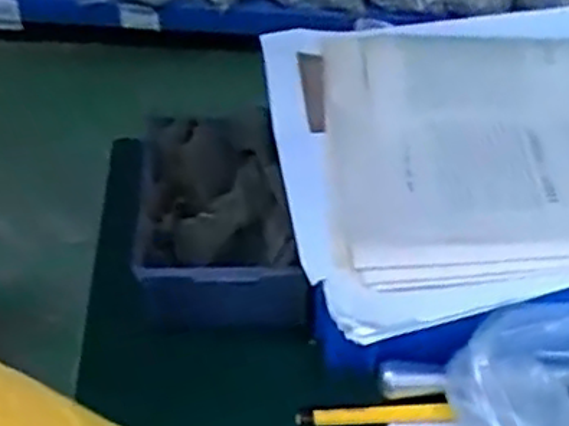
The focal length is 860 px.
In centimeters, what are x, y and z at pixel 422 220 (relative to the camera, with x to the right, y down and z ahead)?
(6.8, 0.4, 42.1)

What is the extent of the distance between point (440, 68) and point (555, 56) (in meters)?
0.072

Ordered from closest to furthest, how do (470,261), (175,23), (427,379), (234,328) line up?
1. (470,261)
2. (427,379)
3. (234,328)
4. (175,23)

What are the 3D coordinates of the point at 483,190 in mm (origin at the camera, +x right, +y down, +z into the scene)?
(99, -11, 427)

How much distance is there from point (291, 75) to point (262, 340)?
16.3 cm

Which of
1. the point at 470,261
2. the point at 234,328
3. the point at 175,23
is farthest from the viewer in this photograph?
the point at 175,23

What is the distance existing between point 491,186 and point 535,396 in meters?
0.113

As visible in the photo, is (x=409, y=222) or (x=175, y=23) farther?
(x=175, y=23)

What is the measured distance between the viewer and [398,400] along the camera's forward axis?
0.462m

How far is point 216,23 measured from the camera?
2619 mm

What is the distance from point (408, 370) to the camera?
18.20 inches

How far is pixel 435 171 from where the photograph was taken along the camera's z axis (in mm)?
449

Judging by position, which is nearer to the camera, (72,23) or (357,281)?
(357,281)

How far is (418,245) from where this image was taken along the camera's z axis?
0.409 metres

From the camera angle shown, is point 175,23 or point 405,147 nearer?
point 405,147

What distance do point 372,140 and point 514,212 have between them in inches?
3.98

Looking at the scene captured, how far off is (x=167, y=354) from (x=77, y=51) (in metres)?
2.382

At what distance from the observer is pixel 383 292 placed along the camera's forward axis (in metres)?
0.399

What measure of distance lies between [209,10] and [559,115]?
217.6 cm

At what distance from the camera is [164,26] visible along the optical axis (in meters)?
2.670

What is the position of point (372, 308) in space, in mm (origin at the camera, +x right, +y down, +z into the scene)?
(41, 44, 395)

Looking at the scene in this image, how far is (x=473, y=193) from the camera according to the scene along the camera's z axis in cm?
42.7

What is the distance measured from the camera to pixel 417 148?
47.2 centimetres
